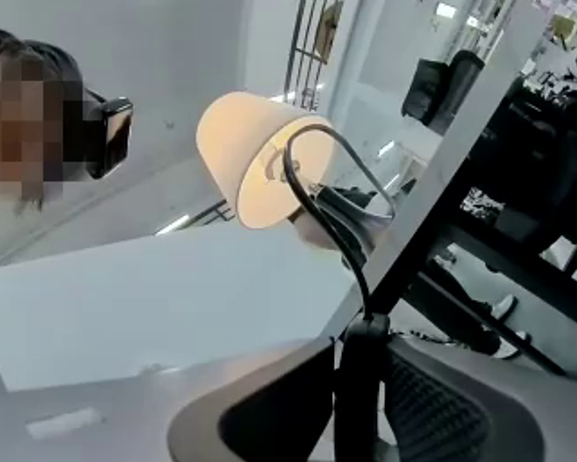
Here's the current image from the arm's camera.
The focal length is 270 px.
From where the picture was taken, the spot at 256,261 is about 2.54 m away.
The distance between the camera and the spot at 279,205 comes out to 0.50 m.
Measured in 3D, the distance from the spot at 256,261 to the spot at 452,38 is 3.44 m.
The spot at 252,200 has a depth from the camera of 0.44 m.
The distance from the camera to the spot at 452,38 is 2.44 m.
